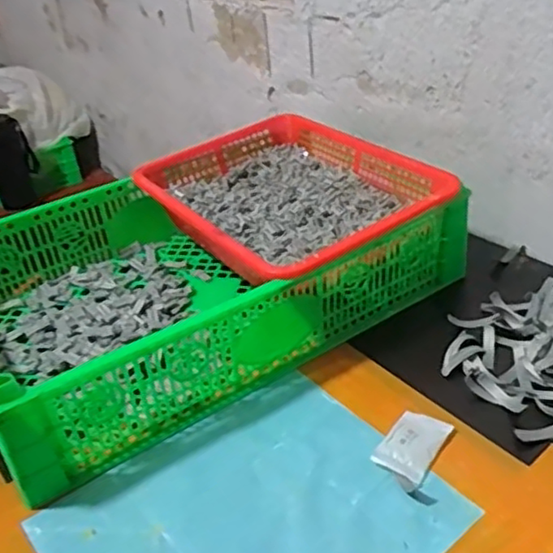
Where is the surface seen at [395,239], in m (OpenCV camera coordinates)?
(0.109, -0.034, 0.598)

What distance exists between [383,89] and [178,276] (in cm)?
34.0

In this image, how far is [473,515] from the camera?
0.441 m

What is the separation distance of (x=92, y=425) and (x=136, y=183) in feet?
0.976

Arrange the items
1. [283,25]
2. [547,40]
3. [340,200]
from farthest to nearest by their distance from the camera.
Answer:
[283,25] → [340,200] → [547,40]

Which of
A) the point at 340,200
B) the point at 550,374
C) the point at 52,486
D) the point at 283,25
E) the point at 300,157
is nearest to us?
the point at 52,486

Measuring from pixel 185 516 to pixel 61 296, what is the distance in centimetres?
30.4

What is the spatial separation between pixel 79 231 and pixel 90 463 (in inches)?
11.47

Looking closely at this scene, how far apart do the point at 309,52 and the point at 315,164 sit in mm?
189

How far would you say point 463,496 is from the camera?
0.453m

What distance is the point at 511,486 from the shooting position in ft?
1.510

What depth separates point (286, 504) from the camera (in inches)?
18.18

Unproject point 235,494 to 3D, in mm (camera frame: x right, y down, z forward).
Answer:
(-30, 158, 471)

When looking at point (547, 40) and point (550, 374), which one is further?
point (547, 40)

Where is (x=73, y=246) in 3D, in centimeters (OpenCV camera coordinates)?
(-22.1, -3.3, 71.1)

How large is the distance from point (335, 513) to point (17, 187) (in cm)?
120.3

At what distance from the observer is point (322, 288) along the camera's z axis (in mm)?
571

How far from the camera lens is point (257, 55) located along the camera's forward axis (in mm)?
954

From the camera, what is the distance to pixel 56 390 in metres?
0.441

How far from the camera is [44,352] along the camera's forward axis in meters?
0.591

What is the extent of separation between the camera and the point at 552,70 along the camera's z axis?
0.611m

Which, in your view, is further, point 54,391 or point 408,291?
point 408,291

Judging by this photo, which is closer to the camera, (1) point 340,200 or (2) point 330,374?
(2) point 330,374
